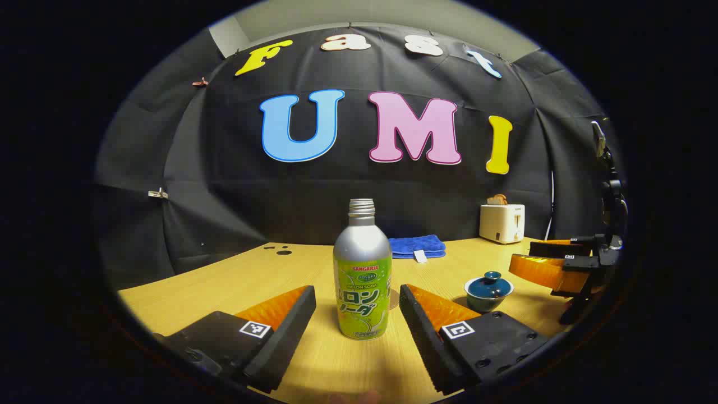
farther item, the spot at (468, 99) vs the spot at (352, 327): The spot at (468, 99)
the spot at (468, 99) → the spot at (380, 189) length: 25.7 in
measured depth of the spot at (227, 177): 22.3 in
